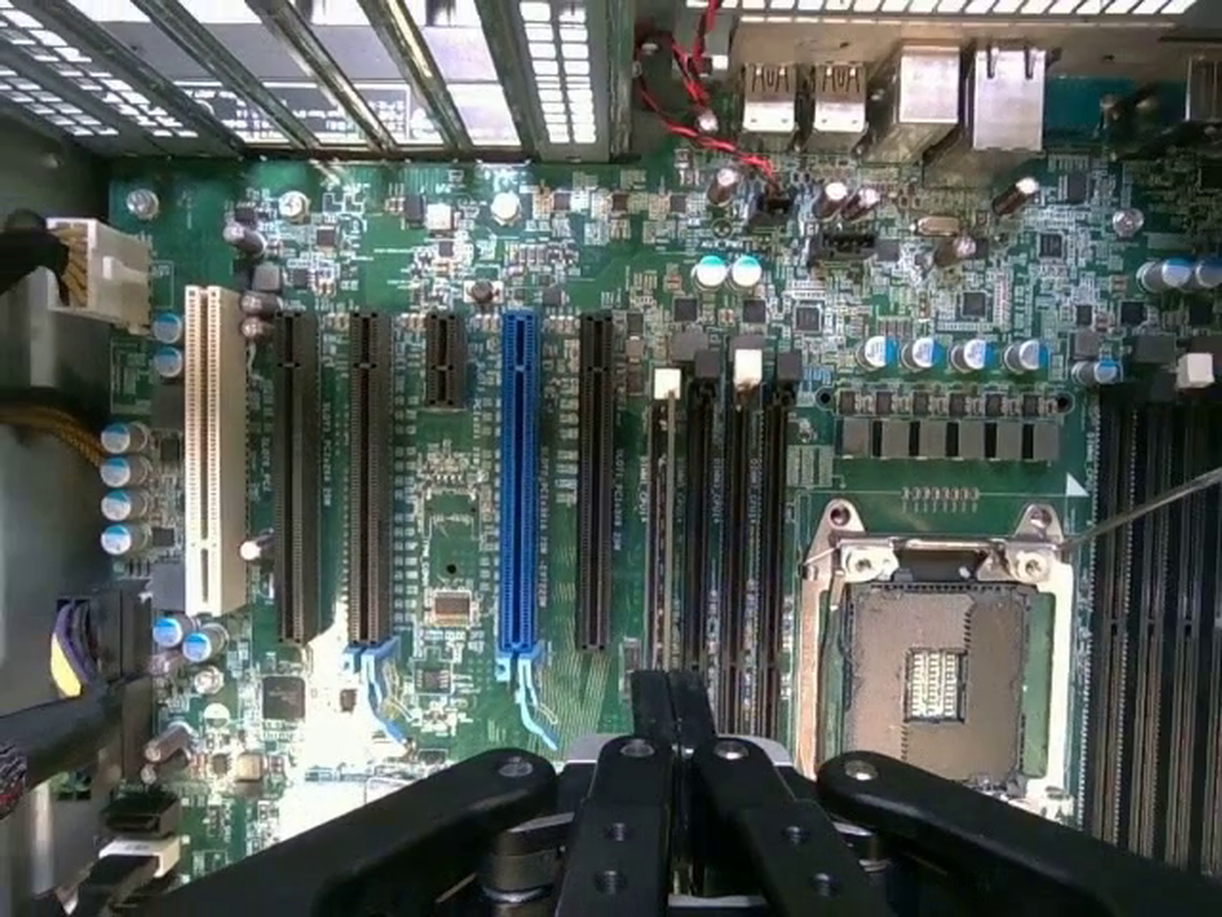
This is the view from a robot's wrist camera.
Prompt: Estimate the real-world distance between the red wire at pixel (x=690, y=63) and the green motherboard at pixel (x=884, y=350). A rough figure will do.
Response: ~3 in

